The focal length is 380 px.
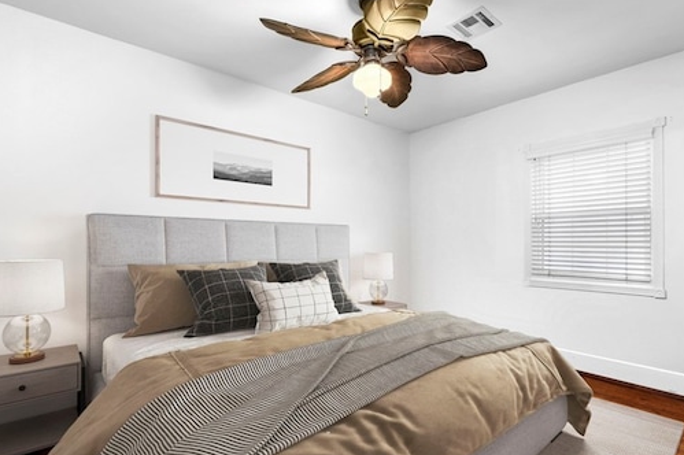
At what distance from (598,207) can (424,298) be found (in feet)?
6.99

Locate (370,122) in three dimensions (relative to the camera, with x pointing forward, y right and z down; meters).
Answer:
(4.36, 0.35, -1.21)

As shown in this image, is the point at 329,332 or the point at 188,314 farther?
the point at 188,314

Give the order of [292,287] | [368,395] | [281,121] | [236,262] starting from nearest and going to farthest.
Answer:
[368,395], [292,287], [236,262], [281,121]

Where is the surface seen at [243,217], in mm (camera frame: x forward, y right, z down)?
(3350, -852, -87)

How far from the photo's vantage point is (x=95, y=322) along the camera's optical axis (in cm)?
255

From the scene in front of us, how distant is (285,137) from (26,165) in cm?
190

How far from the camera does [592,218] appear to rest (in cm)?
319

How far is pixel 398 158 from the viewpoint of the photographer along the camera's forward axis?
185 inches

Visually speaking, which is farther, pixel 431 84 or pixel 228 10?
pixel 431 84

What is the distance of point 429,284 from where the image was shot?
14.8 feet

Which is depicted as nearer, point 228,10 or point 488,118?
point 228,10

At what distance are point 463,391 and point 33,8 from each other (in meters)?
3.24

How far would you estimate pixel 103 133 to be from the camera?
2717 mm

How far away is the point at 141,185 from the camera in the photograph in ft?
9.40

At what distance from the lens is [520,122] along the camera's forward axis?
3668 mm

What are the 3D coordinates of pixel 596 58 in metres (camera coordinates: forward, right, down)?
(2.82, 1.99, -1.32)

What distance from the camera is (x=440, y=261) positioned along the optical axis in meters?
4.39

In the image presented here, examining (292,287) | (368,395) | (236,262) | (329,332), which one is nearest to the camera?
(368,395)

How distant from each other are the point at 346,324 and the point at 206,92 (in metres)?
2.22

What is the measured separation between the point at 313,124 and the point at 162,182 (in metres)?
1.57

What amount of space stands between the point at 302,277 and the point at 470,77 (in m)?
2.21

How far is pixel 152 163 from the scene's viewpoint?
9.57ft
